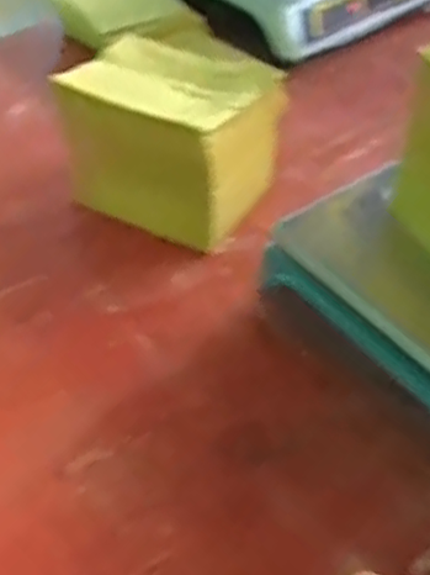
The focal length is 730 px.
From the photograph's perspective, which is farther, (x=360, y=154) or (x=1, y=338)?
(x=360, y=154)

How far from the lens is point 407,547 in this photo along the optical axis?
1.582 feet

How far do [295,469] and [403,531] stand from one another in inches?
3.23

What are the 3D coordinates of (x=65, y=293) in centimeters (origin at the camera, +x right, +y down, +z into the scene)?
(-13.0, 0.5, 63.3)

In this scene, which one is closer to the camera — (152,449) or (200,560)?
(200,560)

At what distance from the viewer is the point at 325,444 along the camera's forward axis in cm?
52.1

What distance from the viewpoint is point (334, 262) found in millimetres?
510

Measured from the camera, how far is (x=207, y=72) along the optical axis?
65.2 centimetres

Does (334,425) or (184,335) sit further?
(184,335)

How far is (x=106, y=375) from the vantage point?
567 millimetres

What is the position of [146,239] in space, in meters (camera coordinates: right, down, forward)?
(-0.064, -0.043, 0.676)

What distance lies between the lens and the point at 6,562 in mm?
459

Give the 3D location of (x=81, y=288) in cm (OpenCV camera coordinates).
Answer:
(-11.7, 0.1, 63.6)

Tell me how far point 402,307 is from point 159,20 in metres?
0.53

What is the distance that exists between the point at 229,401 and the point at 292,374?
5.1 cm

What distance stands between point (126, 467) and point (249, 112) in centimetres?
30.6

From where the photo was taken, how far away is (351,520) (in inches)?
19.54

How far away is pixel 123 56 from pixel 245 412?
1.141ft

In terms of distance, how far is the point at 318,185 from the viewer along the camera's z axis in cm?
71.1

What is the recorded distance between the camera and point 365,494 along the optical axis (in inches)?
19.82

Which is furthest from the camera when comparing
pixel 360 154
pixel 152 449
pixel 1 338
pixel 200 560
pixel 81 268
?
pixel 360 154

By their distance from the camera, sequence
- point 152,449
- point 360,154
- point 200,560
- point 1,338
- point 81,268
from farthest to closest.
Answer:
point 360,154 > point 81,268 > point 1,338 > point 152,449 > point 200,560

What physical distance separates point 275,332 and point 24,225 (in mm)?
278
